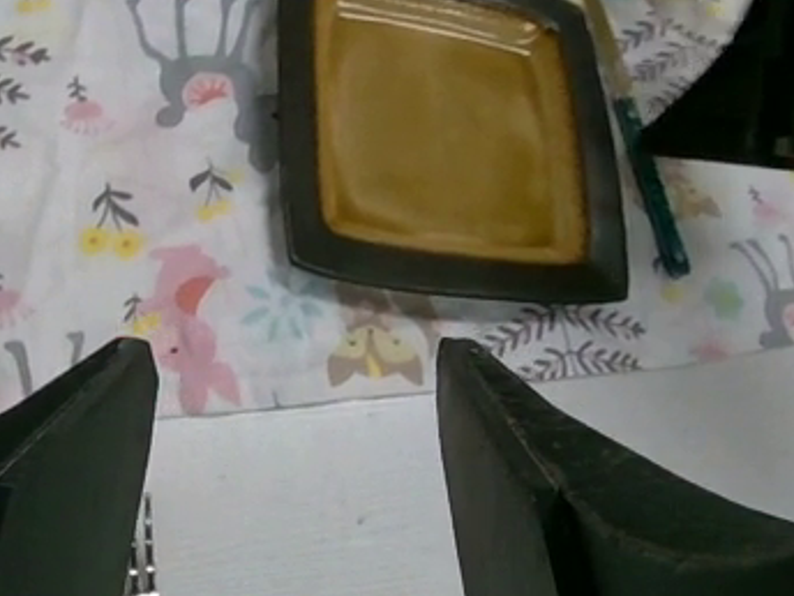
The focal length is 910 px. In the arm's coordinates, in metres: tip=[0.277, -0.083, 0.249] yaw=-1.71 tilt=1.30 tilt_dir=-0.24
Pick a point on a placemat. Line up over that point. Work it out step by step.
Placemat: pixel (17, 105)
Spot straight below the gripper: (104, 520)
Offset right in the picture: about -0.056 m
Offset up in the picture: about 0.182 m
Picture right, in the arm's axes = (cos(yaw), sin(yaw)) = (cos(-1.71), sin(-1.71)) = (-0.139, -0.990)
Picture up, in the arm's axes = (-sin(yaw), cos(yaw)) = (0.990, -0.139)
Move = offset right * picture right + offset up * picture up = -0.056 * (-0.139, -0.990) + 0.182 * (0.990, -0.139) = (0.188, 0.030) m
Target = tip + move = (0.277, -0.083) + (0.188, 0.030) = (0.465, -0.053) m
Distance to move = sqrt(0.188^2 + 0.030^2) = 0.190 m
Already lined up (within 0.02 m)? 0.190 >= 0.02, so no
